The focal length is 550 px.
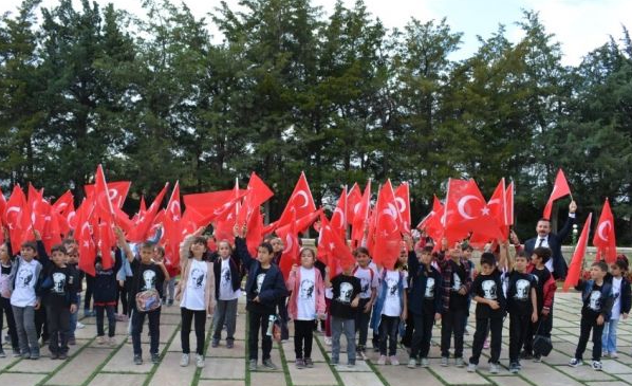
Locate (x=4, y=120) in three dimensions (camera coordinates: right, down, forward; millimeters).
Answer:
(-16537, -3874, 28801)

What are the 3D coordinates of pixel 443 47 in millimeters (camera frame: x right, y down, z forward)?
(7028, -8055, 30800)

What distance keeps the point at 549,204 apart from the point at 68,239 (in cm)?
785

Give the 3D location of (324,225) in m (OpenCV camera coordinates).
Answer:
(0.12, 0.46, 7.63)

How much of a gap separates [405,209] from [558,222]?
29860 mm

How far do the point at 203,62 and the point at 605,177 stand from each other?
22.6m

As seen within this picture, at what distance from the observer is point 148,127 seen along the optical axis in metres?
28.4

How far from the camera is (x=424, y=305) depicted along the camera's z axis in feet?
24.2

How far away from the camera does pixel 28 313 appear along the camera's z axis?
6.90m

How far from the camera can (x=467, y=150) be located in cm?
2824

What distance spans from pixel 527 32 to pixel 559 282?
816 inches

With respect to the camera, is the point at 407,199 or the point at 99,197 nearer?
the point at 99,197

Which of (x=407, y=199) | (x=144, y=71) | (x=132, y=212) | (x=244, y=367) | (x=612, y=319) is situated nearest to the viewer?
(x=244, y=367)

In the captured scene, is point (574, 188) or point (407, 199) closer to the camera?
point (407, 199)

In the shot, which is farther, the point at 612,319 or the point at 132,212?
the point at 132,212

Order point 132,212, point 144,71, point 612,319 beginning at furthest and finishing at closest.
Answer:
point 132,212 > point 144,71 > point 612,319

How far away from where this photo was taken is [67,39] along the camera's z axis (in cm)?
3224

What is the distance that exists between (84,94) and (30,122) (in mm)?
3926

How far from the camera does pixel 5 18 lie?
97.2ft

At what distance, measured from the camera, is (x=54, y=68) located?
97.2ft

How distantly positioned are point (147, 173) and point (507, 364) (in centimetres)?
2293

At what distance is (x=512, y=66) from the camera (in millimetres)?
30596

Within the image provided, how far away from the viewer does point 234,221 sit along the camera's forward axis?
9.06m
